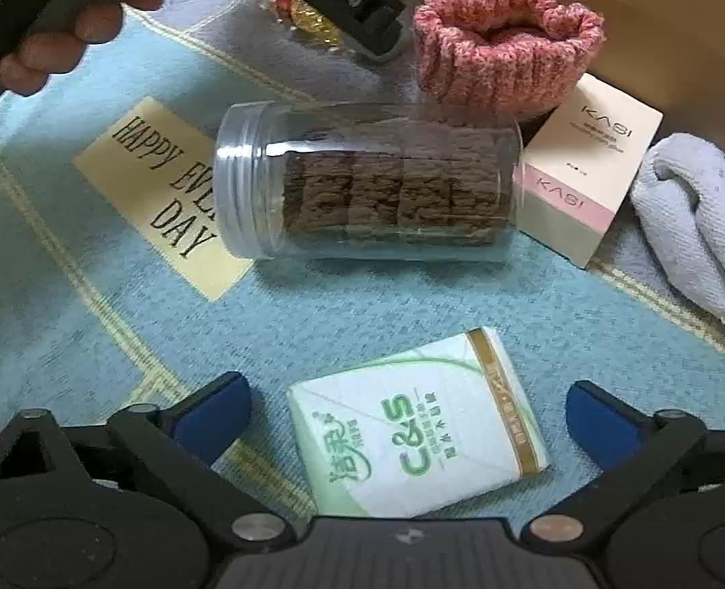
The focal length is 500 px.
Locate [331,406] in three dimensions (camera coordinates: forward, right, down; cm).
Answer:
(13.4, -0.9, 3.0)

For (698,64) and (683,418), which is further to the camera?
(698,64)

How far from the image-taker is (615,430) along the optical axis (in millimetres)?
102

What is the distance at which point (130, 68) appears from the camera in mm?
241

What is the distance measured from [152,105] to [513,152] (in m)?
0.18

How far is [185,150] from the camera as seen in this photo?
20.7 cm

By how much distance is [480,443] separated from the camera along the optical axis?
5.02 inches

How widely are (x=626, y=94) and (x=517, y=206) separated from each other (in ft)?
0.30

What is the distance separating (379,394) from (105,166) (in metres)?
0.17

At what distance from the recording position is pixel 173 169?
0.20 m

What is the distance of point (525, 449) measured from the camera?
5.00 inches

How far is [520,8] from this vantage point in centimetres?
13.6

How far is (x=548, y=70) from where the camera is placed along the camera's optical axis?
0.14 meters

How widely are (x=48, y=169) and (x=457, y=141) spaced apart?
197mm

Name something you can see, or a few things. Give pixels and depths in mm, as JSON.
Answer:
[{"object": "tissue pack", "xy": [415, 426], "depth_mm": 130}]

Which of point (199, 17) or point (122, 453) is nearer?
point (122, 453)

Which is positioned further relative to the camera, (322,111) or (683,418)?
(322,111)

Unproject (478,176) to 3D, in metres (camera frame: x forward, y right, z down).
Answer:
(0.146, 0.035, -0.035)
